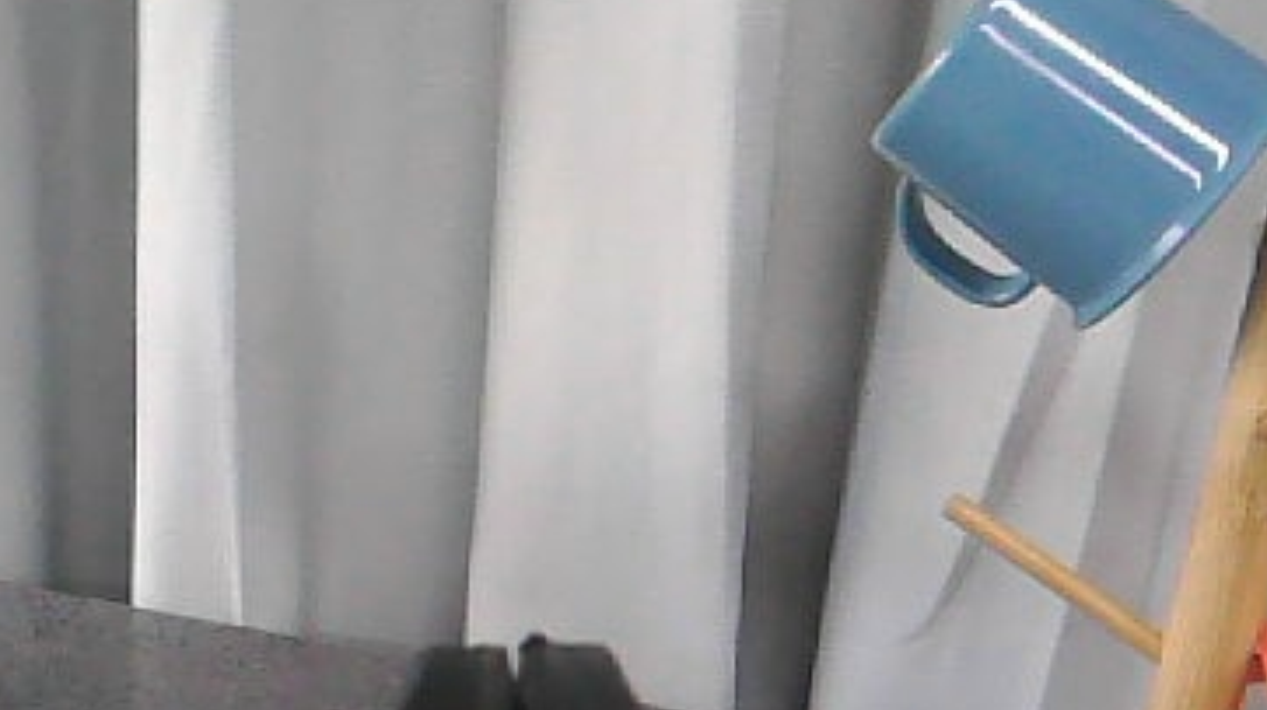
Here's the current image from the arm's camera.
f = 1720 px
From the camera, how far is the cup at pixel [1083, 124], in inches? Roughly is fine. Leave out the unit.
15
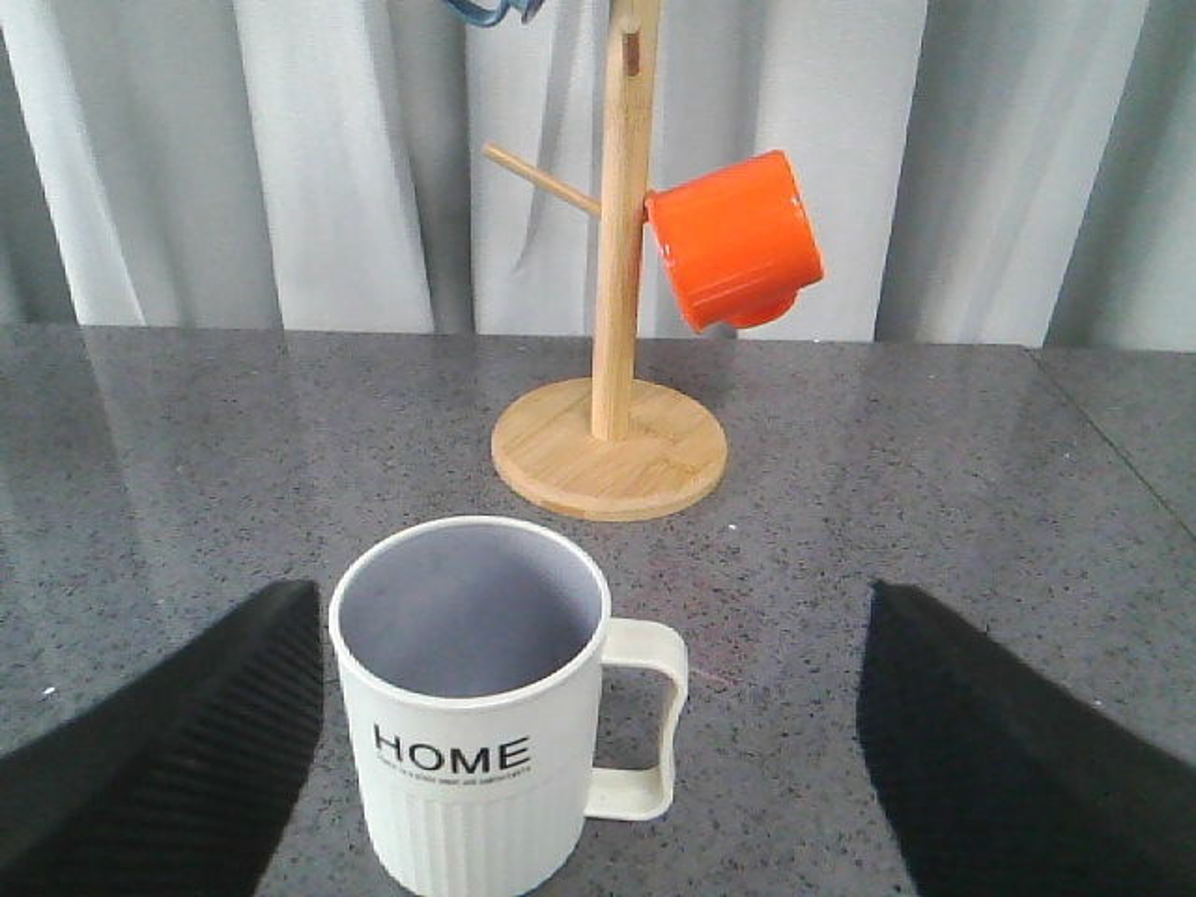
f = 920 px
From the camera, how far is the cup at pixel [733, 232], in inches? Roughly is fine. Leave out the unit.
17
